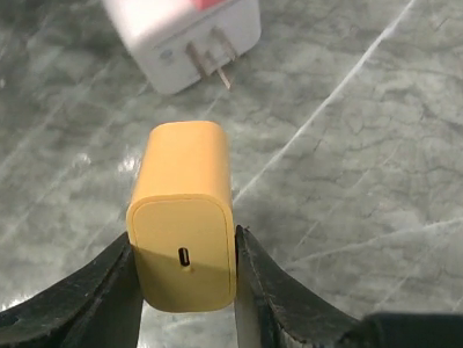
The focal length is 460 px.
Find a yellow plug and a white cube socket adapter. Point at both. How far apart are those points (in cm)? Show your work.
Yellow plug: pixel (178, 217), depth: about 11.7 cm
White cube socket adapter: pixel (178, 43), depth: about 18.4 cm
Offset in the image plane: about 6.5 cm
Depth offset = 18.4 - 11.7 = 6.7 cm
Total distance = sqrt(offset in the image plane^2 + depth offset^2) = sqrt(6.5^2 + 6.7^2) = 9.3 cm
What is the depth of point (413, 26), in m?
0.210
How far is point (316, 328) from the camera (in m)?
0.070
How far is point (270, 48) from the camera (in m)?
0.221
